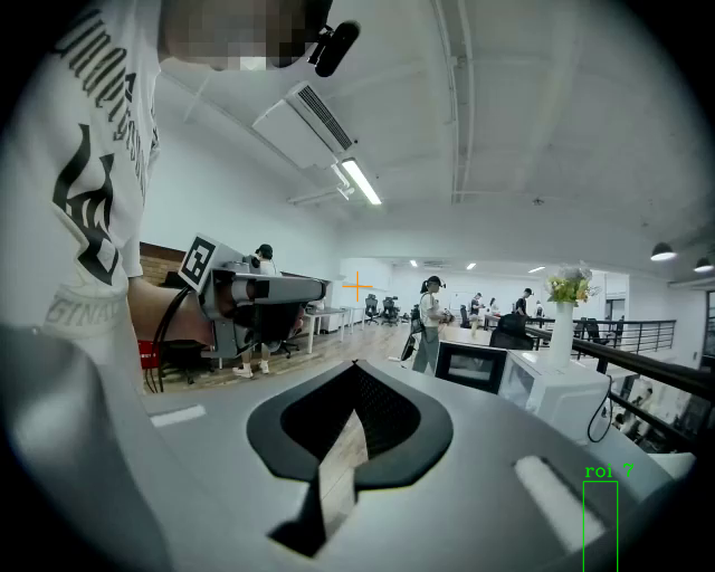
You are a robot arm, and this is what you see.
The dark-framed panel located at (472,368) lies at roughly 0.71 m from the camera.
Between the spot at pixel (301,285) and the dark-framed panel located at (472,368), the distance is 0.93 m.
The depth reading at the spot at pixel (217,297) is 0.16 m.
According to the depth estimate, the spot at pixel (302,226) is 3.34 m from the camera.
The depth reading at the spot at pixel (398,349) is 3.55 m.
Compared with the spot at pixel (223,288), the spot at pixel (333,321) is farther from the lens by 4.35 m.
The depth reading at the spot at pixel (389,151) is 2.27 m.
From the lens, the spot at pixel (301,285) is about 0.18 m away.
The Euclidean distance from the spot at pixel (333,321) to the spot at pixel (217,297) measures 4.51 m.
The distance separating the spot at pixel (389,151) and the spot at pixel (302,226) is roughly 2.18 m.
